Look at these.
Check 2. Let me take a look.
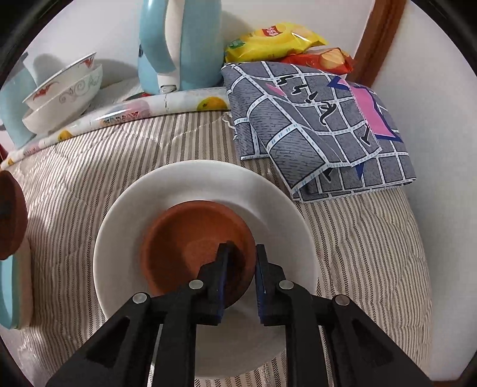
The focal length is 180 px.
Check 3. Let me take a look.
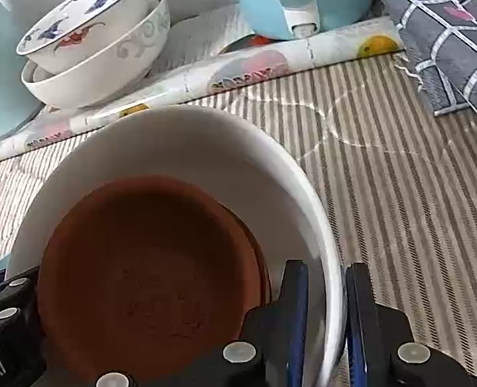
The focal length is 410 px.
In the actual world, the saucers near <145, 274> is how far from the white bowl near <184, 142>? 4.6 cm
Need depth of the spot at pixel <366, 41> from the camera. 33.4 cm
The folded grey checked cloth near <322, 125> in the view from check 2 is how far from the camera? 18.0 cm
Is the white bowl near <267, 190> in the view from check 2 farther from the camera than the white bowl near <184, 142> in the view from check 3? Nope
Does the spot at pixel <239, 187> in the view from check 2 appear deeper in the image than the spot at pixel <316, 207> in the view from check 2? Nope
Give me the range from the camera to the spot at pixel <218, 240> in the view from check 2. 11.8 cm
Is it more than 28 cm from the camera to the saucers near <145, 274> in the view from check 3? Nope
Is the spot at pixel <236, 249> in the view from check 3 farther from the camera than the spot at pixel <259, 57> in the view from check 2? Nope
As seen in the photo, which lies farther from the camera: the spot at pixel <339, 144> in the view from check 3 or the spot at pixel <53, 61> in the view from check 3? The spot at pixel <53, 61> in the view from check 3
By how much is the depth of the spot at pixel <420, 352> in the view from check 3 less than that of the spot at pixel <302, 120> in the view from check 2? 8.4 cm
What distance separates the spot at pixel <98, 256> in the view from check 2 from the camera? 7.3 cm
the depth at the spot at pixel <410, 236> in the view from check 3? 24.5 cm
